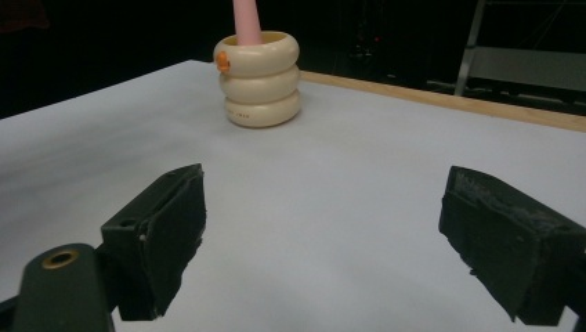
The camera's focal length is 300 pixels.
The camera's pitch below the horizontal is 35 deg.
